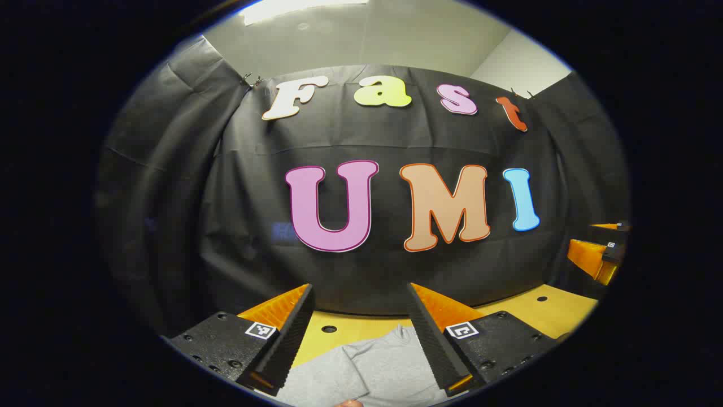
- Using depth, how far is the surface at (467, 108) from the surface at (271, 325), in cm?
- 98.2 cm
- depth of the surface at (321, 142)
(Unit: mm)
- About 620 mm from the camera.
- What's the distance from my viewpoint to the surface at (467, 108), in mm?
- 625 mm from the camera.
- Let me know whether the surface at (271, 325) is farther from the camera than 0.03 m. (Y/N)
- Y.
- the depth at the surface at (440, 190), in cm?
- Depth: 54.0 cm.
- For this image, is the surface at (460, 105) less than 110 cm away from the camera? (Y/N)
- Y.
